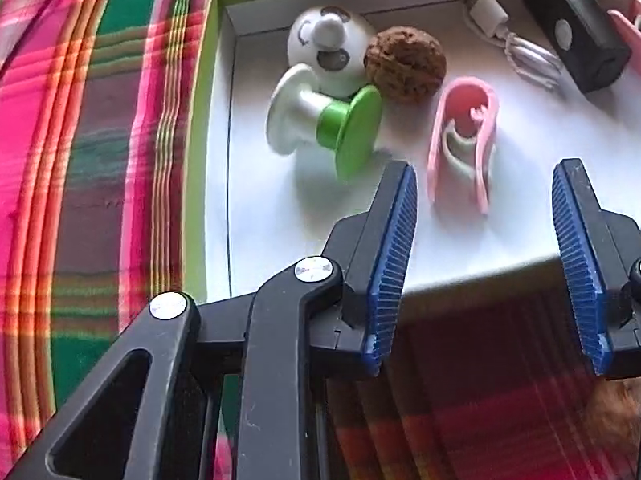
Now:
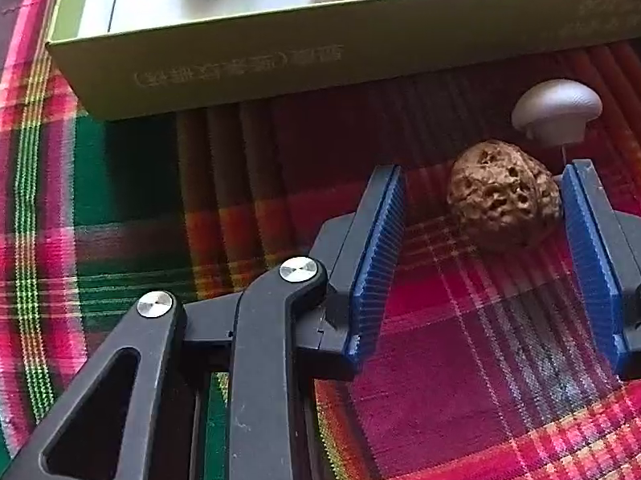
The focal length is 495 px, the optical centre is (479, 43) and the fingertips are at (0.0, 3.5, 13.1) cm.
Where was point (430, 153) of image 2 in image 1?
[557, 362]
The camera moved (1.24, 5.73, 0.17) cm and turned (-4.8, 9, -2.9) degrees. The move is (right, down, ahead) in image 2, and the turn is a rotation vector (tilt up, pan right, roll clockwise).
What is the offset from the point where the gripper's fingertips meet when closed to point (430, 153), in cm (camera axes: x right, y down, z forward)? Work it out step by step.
Match in image 1: (557, 362)
Lens distortion: too large to triangulate
Estimated depth ≈ 13.7 cm
Right of the camera = (x - centre x) · depth / focal length = (430 - 479) · 13.7 / 495 = -1.4 cm
Down from the camera = (y - centre y) · depth / focal length = (153 - 43) · 13.7 / 495 = 3.0 cm
Offset = (right, down, depth) - fingertips = (-1.4, 3.0, 13.7) - (0.0, 3.5, 13.1) = (-1.4, -0.5, 0.6) cm
Between the fingers? maybe
